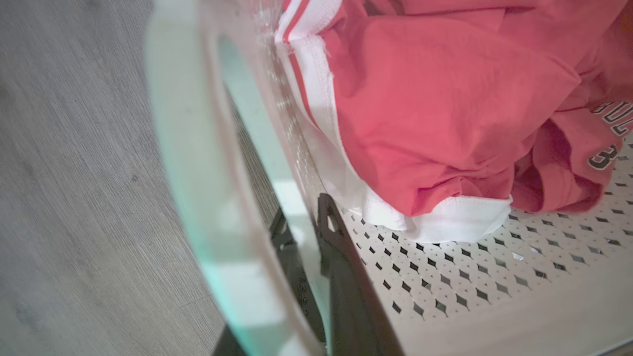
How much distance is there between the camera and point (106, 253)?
1.283 feet

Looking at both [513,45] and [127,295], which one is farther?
[127,295]

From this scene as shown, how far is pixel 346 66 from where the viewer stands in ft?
0.439

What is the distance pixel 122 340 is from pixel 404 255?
550 mm

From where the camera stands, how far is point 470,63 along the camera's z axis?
132 millimetres

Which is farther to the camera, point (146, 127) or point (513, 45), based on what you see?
point (146, 127)

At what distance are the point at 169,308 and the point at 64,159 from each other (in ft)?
0.983

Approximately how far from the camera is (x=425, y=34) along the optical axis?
129 mm

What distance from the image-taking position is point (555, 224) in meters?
0.192

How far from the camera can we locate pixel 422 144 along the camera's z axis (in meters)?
0.144

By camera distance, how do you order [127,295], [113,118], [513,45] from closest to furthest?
[513,45]
[113,118]
[127,295]

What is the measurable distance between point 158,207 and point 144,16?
28.1 cm

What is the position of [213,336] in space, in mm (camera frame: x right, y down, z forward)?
(-189, 308, 438)

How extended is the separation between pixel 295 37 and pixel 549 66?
14.2cm

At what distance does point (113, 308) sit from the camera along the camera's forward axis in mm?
414

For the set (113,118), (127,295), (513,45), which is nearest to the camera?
(513,45)

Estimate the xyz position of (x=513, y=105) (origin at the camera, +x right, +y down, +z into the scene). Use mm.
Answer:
(114, -38, 137)

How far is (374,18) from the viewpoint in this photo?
0.131 meters

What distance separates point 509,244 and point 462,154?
10.4 centimetres

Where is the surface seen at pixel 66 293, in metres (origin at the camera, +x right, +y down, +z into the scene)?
(-0.440, 0.218, 0.402)

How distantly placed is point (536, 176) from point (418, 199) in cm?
10.6

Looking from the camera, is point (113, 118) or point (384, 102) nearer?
point (384, 102)

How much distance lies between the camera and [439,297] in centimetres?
17.1
